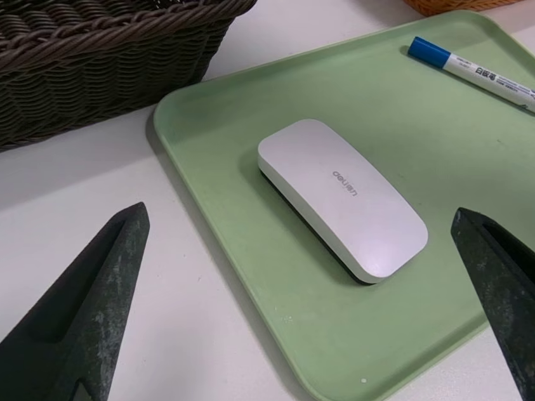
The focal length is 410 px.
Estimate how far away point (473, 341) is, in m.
0.268
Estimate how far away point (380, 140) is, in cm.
34.2
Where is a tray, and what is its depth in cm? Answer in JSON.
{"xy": [495, 190], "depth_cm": 33.1}
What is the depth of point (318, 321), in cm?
25.9
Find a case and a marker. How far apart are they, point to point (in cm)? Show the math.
Case: pixel (342, 196), depth ≈ 27.0 cm
Marker: pixel (480, 75), depth ≈ 38.0 cm
Offset across the image ≈ 19.4 cm
Depth offset = 38.0 - 27.0 = 11.0 cm
Straight-line distance = sqrt(offset across the image^2 + depth offset^2) = sqrt(19.4^2 + 11.0^2) = 22.3 cm
